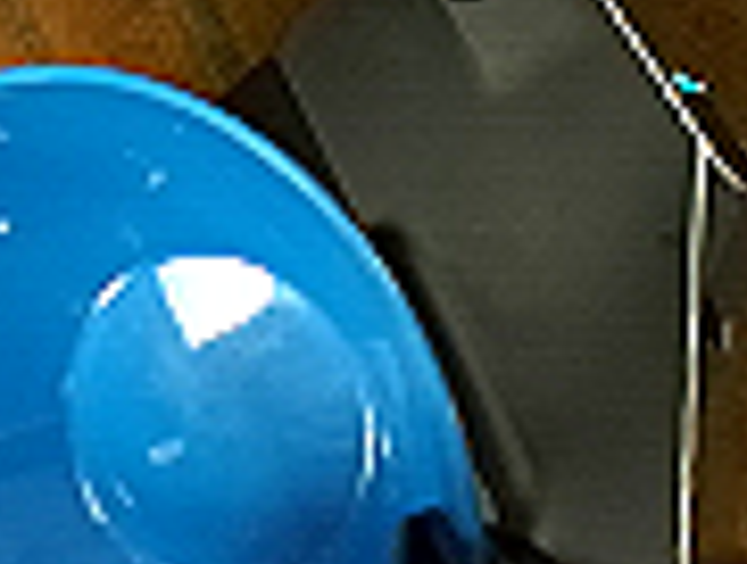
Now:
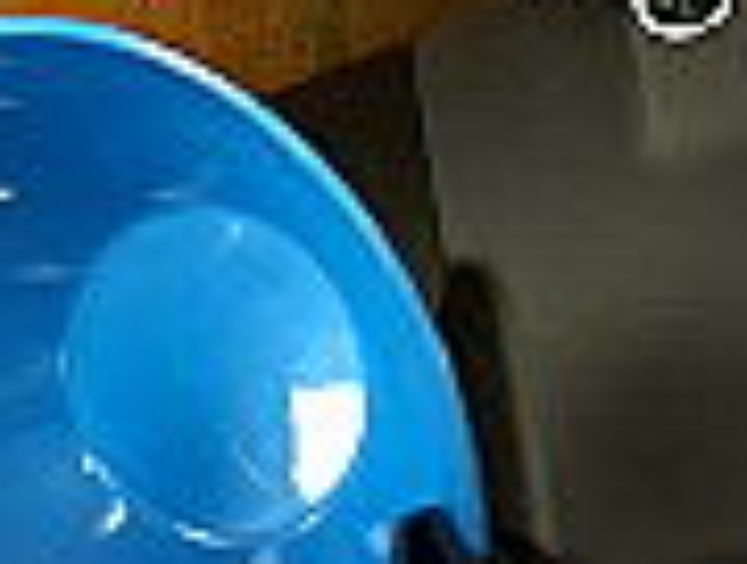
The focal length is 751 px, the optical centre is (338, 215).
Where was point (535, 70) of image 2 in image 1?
[380, 49]
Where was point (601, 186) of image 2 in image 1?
[460, 128]
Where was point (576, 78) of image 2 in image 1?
[414, 46]
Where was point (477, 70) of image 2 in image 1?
[336, 63]
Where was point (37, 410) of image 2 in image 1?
[47, 450]
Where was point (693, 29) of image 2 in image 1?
out of view
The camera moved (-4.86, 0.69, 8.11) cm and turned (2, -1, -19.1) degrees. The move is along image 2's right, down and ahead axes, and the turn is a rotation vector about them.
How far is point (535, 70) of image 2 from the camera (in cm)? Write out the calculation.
Same point in image 1: (380, 49)
Lens distortion: small
Corrected for the turn = (380, 49) rotated by (-2, 1, 19.1) degrees = (440, 100)
Parallax in x = 440 − 535 = -95 px
Pixels from centre = 440 − 338 = 102 px
Depth = (focal length × move right − pixels from centre × move ahead) ÷ parallax = (751 × (-4.86) − 102 × 8.11) ÷ (-95) = (-3649.86 − 827.22) ÷ (-95) = -4477.08 ÷ (-95) = 47.1 cm
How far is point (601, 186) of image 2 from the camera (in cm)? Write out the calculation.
Same point in image 1: (460, 128)
Lens distortion: small
Corrected for the turn = (460, 128) rotated by (-2, 1, 19.1) degrees = (490, 201)
Parallax in x = 490 − 601 = -111 px
Pixels from centre = 490 − 338 = 152 px
Depth = (focal length × move right − pixels from centre × move ahead) ÷ parallax = (751 × (-4.86) − 152 × 8.11) ÷ (-111) = (-3649.86 − 1232.72) ÷ (-111) = -4882.58 ÷ (-111) = 44.0 cm
